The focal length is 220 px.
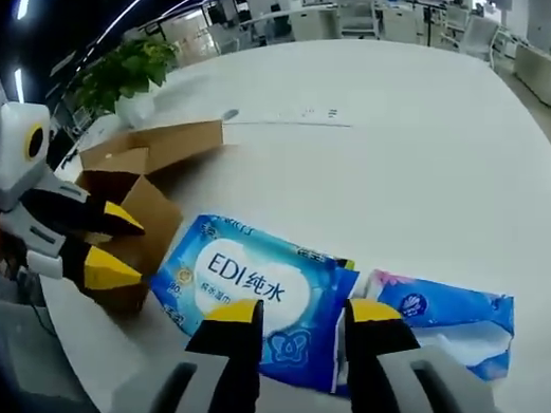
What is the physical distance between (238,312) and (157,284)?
14.1cm

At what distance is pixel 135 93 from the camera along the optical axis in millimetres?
561

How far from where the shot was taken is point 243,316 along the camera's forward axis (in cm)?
8.9

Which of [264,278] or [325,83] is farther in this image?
[325,83]

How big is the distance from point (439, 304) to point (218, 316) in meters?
0.127

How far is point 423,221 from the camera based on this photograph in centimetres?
19.3

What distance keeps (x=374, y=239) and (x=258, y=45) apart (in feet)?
10.582

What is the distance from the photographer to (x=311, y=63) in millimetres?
517

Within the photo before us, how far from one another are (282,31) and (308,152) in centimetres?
466.8

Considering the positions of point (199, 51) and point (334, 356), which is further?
point (199, 51)

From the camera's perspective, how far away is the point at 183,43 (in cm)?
404.5

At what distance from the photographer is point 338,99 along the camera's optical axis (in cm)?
36.5

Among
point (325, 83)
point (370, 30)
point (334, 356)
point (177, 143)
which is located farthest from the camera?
point (370, 30)

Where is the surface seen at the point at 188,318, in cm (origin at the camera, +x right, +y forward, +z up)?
(-8.0, 17.2, -10.0)

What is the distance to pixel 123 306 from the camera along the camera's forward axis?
20.6 centimetres

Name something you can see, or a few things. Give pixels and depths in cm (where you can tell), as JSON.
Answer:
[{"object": "wipes pack", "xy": [246, 291], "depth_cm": 17.1}, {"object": "round white table", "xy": [416, 143], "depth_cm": 25.7}, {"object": "box", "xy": [141, 185], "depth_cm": 22.2}, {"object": "potted plant", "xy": [125, 74]}]

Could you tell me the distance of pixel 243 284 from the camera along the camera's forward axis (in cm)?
17.5

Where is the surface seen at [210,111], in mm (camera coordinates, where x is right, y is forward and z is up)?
(-156, 475, 221)
